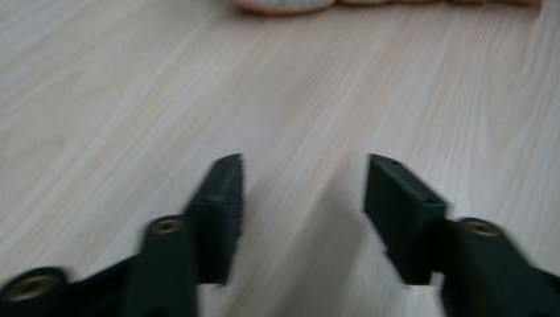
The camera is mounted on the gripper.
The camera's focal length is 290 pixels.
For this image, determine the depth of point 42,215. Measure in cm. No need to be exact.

11 cm

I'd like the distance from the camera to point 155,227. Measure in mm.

64 mm

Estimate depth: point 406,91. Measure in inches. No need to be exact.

6 in

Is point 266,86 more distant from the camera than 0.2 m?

no

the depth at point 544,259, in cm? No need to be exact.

11 cm

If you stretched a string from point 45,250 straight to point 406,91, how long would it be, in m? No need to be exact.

0.17 m

